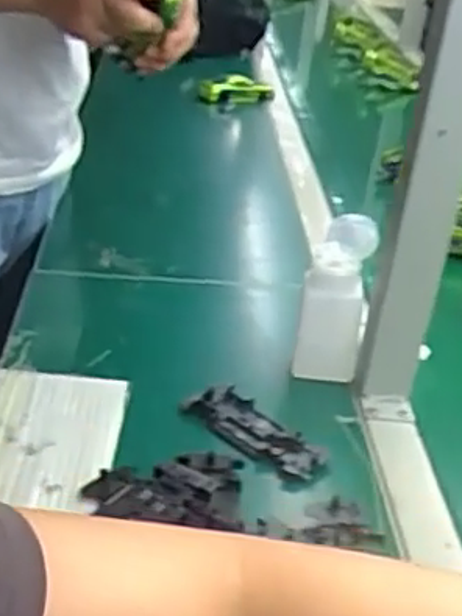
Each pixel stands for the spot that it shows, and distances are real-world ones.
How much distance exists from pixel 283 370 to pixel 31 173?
370 mm

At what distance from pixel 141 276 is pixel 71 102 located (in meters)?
0.22

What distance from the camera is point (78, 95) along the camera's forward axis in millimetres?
1010

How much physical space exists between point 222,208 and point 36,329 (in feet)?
1.25

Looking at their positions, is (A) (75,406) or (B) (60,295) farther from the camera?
(B) (60,295)

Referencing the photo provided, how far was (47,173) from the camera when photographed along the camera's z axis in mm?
992

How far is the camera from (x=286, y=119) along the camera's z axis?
1.64 meters

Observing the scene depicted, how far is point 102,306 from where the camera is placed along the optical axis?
87.0cm

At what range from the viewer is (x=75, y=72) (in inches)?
39.21

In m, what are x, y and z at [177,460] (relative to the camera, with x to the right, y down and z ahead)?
(-0.038, 0.108, 0.634)

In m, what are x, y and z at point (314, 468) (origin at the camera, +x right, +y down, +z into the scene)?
(0.061, 0.117, 0.655)

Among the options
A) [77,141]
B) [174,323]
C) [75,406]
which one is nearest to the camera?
[75,406]

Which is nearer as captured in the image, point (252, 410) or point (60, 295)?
point (252, 410)

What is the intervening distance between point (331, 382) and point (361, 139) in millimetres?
999

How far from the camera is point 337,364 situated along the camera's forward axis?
0.77 metres

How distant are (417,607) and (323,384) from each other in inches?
16.90

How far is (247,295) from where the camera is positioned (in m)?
0.92

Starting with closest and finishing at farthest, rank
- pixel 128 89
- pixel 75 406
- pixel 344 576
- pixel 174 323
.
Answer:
pixel 344 576 < pixel 75 406 < pixel 174 323 < pixel 128 89

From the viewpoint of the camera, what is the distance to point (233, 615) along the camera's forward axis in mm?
330

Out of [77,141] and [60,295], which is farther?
[77,141]

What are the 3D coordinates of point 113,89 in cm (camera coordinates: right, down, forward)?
(-22.7, -41.6, 177.3)

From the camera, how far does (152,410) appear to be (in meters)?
0.70

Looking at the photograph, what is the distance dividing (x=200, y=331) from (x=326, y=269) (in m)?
0.14
